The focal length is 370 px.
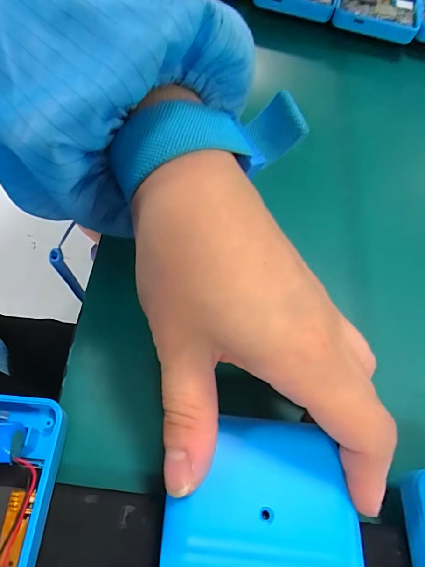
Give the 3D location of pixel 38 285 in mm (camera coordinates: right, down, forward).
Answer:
(-520, 9, 1049)

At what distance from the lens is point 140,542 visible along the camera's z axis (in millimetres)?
136

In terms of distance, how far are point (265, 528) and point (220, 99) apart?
0.159 m

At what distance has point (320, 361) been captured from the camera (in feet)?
0.369

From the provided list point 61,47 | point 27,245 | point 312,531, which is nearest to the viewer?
point 61,47

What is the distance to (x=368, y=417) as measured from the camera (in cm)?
11.8

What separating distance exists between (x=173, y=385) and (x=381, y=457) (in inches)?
2.80

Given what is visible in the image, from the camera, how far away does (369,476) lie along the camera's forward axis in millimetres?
127

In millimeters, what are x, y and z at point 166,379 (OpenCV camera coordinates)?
(-17, 34, 128)

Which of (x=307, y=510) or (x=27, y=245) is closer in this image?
(x=307, y=510)

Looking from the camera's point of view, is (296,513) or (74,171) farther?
(296,513)

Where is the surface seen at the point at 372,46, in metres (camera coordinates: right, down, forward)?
(0.131, -0.198, 0.331)

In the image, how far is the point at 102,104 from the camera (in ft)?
0.327

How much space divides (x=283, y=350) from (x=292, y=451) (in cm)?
5.4

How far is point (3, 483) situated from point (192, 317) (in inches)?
4.03

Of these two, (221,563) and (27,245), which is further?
(27,245)

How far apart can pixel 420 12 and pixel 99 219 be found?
0.360 m

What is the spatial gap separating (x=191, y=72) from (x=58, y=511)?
0.555 feet

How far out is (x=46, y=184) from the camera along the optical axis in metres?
0.114

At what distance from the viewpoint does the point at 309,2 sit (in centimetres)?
32.6

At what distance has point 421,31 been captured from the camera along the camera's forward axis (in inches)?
12.78

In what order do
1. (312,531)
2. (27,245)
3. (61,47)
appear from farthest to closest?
(27,245) > (312,531) > (61,47)

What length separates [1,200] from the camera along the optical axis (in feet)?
3.196
